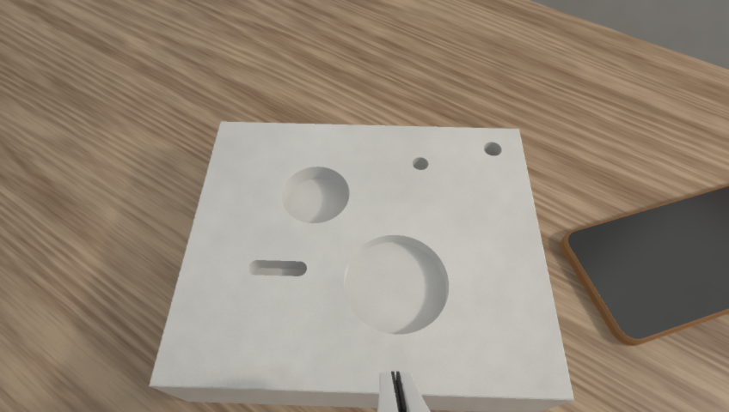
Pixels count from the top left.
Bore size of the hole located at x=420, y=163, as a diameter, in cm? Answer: 0.9
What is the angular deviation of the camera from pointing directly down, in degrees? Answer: 31
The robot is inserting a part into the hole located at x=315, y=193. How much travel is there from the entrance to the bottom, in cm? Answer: 1.2
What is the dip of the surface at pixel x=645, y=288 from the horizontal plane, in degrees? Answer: 0
